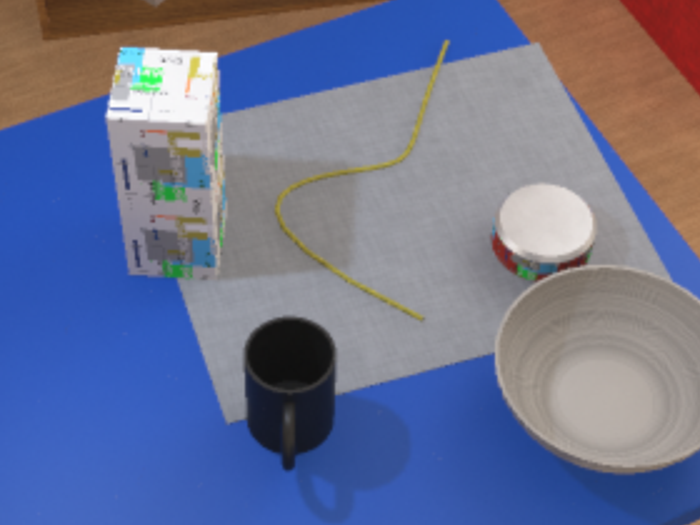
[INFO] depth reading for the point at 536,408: 121 centimetres
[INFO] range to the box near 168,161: 118 centimetres
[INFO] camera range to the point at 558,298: 125 centimetres
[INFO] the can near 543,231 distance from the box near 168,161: 32 centimetres
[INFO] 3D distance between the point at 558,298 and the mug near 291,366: 22 centimetres
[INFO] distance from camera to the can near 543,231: 129 centimetres
